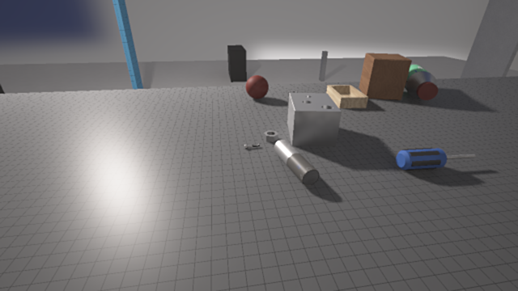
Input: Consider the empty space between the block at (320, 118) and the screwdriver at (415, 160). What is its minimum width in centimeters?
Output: 7
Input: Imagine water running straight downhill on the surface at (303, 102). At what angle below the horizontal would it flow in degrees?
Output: 3
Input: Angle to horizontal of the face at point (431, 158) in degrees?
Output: 54
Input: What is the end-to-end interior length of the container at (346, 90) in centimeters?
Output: 7
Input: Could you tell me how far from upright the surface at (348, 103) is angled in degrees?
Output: 0
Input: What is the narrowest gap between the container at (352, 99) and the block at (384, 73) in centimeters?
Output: 2
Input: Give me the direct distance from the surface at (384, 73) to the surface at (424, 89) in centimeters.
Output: 7
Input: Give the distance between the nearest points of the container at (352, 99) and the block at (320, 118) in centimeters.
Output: 8
